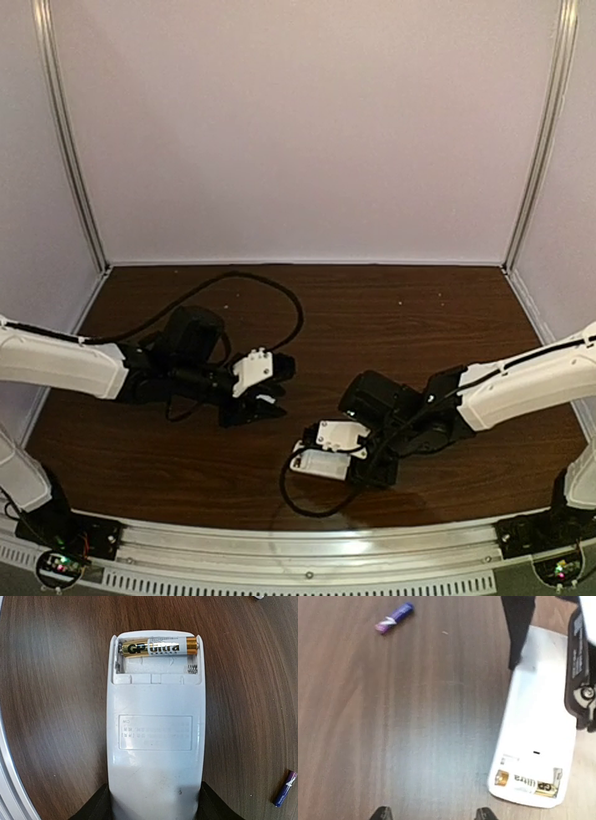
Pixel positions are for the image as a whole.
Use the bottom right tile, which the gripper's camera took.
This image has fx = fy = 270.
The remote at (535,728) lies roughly 11.8 cm from the fingertips.
